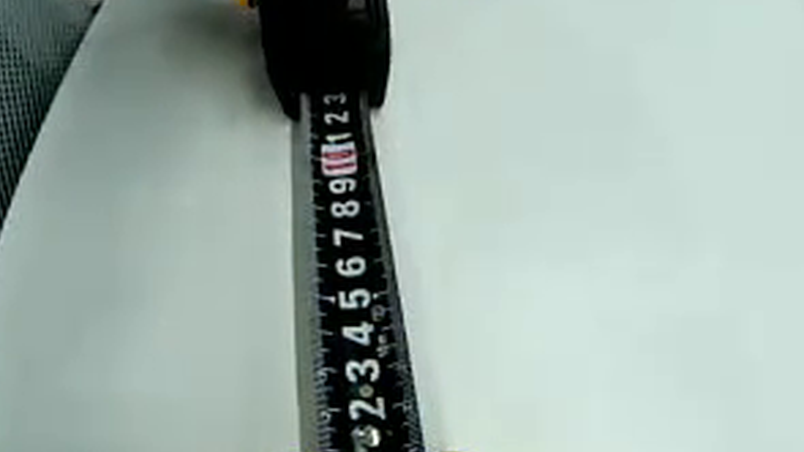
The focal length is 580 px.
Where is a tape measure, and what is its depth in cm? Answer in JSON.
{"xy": [361, 374], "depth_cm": 13.1}
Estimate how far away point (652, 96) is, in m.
0.212
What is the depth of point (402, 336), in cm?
13.9
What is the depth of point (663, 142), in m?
0.196
